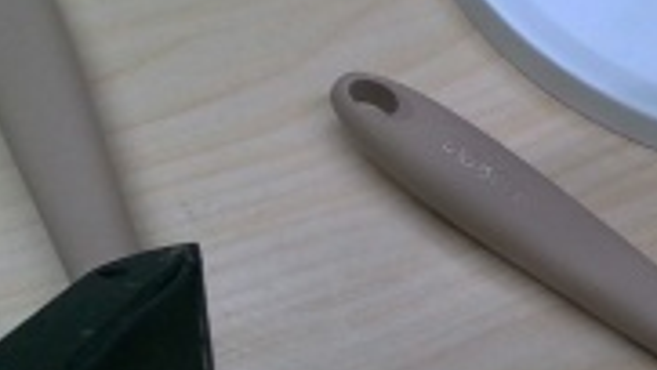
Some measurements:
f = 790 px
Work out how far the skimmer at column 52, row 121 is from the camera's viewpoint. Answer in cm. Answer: It's roughly 20.4 centimeters from the lens.
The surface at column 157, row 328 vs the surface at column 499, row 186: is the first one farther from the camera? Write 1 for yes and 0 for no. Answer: 0
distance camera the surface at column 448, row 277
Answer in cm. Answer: About 19.4 centimeters.
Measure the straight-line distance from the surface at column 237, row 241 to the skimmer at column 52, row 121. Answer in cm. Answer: Close to 5.0 centimeters.
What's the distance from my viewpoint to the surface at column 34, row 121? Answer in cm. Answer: 20.5 centimeters or so.
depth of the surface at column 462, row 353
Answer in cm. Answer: 18.4 centimeters, roughly.
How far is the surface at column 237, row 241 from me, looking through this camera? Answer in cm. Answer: That's 20.2 centimeters.
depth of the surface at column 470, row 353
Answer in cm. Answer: Its depth is about 18.4 centimeters.
